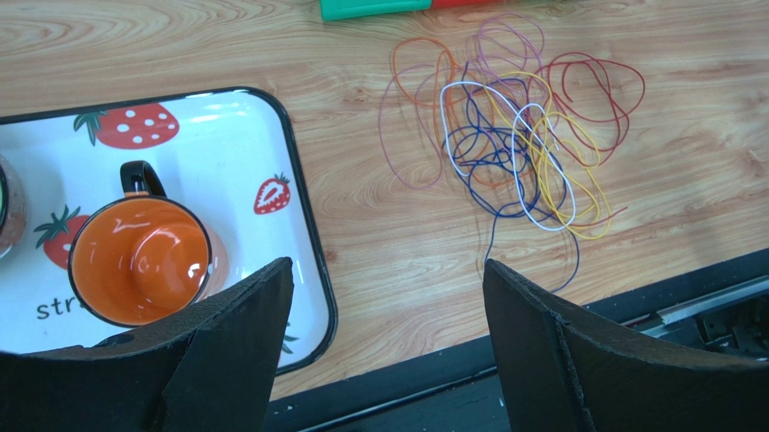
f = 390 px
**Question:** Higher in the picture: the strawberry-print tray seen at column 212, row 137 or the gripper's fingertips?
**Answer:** the strawberry-print tray seen at column 212, row 137

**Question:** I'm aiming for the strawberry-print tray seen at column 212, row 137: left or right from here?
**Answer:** left

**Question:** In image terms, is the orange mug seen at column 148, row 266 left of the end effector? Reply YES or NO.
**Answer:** YES

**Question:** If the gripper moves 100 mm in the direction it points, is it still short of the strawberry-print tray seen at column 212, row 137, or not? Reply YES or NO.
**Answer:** YES

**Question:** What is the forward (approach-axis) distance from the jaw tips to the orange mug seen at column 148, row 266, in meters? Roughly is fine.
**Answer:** 0.10

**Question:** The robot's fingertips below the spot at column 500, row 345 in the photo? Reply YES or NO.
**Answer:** NO

